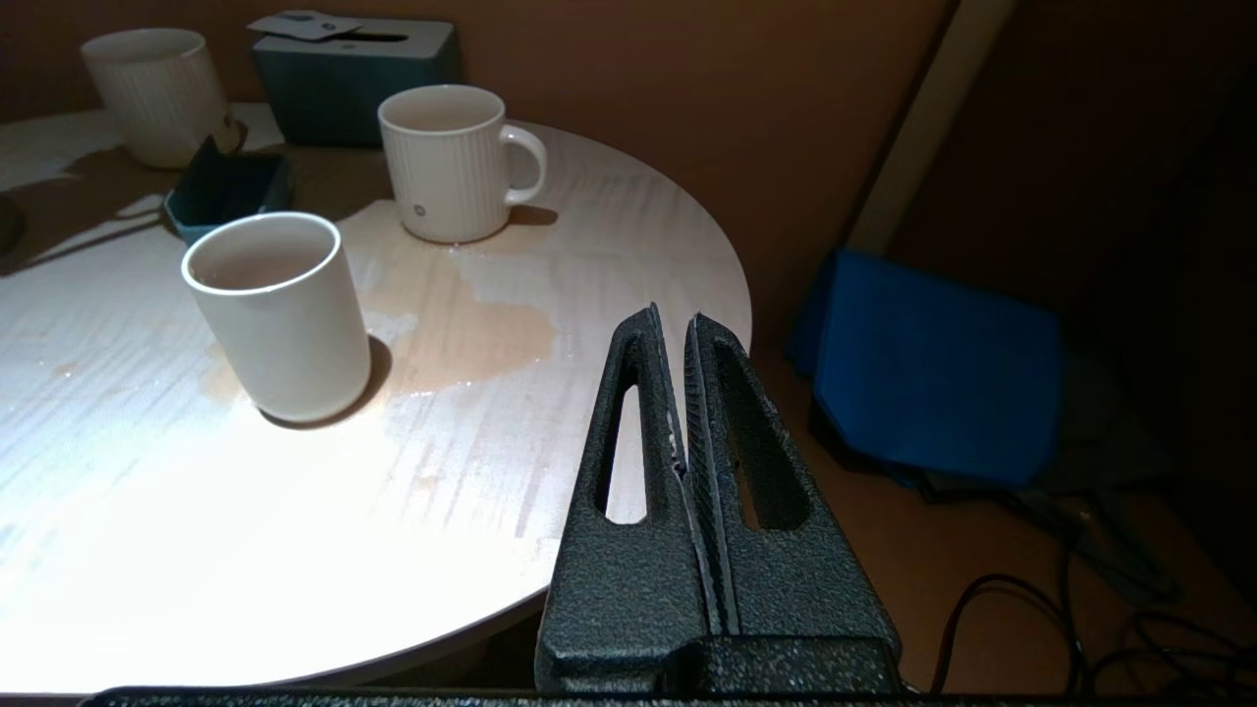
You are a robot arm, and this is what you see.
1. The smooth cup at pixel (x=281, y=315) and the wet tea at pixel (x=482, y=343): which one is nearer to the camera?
That's the smooth cup.
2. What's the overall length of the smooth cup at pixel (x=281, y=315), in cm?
It's about 11.6 centimetres long.
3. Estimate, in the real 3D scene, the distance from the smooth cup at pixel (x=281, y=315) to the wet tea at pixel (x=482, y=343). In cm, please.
Roughly 13.7 centimetres.
